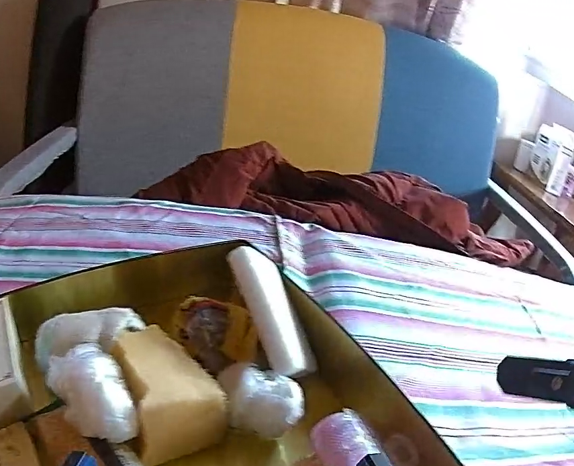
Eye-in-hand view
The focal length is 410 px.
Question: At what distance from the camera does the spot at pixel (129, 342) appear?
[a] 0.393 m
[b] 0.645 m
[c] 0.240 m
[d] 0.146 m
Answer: c

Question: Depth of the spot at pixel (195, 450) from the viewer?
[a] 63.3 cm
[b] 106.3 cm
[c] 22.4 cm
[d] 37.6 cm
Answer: c

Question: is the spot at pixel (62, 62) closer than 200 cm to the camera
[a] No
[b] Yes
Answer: b

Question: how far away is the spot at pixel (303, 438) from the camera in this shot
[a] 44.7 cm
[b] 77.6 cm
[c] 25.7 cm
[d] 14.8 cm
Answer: c

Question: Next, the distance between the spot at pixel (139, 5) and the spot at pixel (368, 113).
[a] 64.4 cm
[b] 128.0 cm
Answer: a

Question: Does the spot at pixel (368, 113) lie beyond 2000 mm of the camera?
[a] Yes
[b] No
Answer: b

